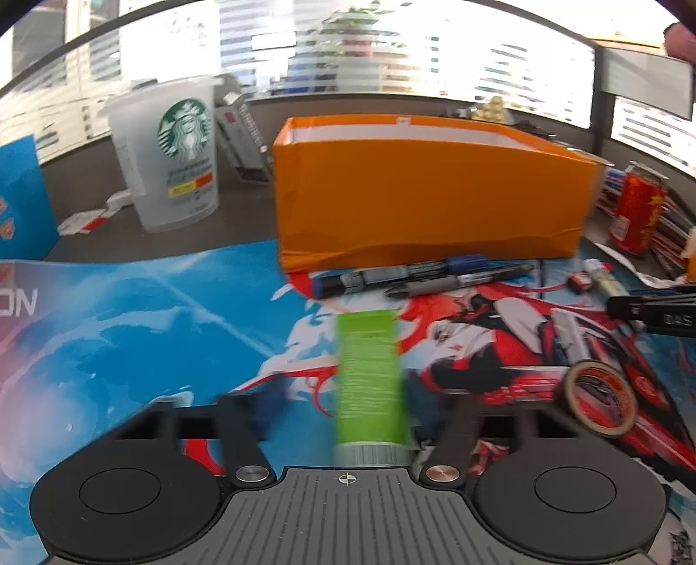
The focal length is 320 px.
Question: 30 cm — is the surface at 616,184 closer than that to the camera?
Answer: No

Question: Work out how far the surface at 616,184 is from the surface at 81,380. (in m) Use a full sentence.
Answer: The 3D distance between the surface at 616,184 and the surface at 81,380 comes to 0.75 m.

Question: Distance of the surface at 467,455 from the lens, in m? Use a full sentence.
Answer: From the lens, the surface at 467,455 is about 0.07 m away.

